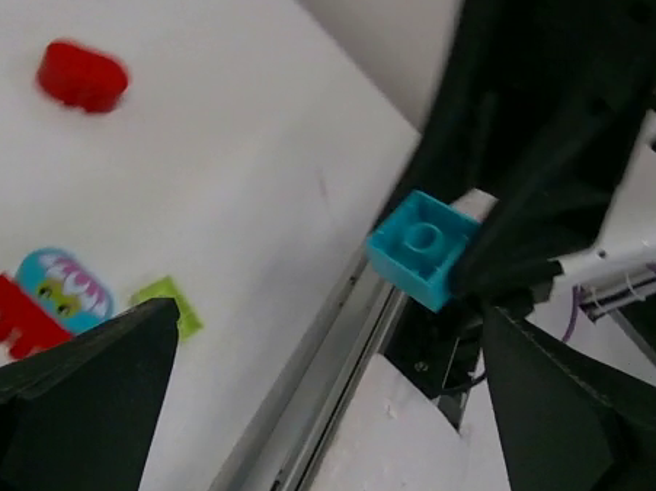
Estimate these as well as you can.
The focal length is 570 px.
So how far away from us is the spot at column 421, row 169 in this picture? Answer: 22.0cm.
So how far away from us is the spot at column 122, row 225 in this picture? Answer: 44.2cm.
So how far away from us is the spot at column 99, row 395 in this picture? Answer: 10.7cm.
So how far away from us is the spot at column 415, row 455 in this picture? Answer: 51.0cm.
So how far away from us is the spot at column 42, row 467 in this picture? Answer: 8.8cm.
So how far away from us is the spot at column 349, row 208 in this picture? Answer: 62.1cm.
